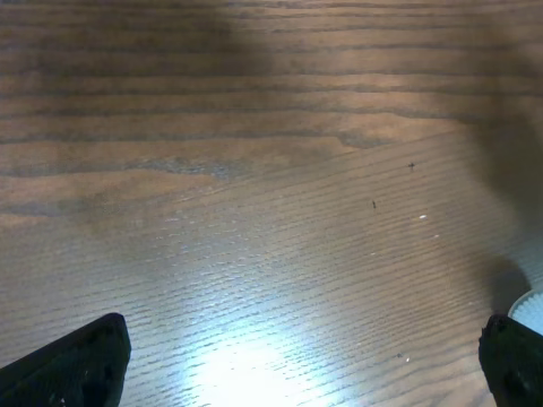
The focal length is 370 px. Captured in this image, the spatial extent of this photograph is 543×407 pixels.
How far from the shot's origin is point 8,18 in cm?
18.5

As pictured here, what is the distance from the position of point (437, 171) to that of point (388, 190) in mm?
41

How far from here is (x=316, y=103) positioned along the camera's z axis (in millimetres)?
223

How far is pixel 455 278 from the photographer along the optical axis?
251mm

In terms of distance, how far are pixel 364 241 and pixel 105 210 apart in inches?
5.94

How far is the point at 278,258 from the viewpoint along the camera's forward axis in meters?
0.219

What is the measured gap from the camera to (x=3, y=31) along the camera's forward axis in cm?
18.4

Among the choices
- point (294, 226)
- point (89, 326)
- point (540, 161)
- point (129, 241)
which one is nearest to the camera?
point (89, 326)

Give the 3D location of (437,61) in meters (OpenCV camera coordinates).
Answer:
(0.115, -0.099, 0.245)

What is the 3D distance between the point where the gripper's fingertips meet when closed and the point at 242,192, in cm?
12.7

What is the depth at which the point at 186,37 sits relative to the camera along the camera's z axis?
0.204 m

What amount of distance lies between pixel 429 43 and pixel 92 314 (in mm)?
265

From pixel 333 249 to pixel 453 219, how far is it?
0.094m

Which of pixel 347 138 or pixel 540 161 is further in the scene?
pixel 540 161

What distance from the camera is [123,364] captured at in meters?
0.098

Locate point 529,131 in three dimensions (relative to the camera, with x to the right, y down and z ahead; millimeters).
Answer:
(201, -56, 267)

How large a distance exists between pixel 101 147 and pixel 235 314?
115mm

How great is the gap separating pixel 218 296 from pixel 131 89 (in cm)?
12.1

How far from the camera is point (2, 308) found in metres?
0.186

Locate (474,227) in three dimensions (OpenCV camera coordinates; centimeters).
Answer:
(14.8, 1.8, 25.5)

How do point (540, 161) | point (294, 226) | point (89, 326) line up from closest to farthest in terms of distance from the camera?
point (89, 326), point (294, 226), point (540, 161)

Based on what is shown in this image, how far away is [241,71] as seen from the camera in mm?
212

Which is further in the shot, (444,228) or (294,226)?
(444,228)

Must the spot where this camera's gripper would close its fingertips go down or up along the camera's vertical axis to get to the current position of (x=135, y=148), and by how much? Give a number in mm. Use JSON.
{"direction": "up", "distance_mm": 63}

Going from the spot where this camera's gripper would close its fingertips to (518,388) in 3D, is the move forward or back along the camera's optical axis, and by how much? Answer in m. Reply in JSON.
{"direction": "back", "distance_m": 0.020}

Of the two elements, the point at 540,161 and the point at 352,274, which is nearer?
the point at 352,274

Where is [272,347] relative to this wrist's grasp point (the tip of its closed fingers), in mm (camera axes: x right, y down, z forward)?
(-7, 52, 124)
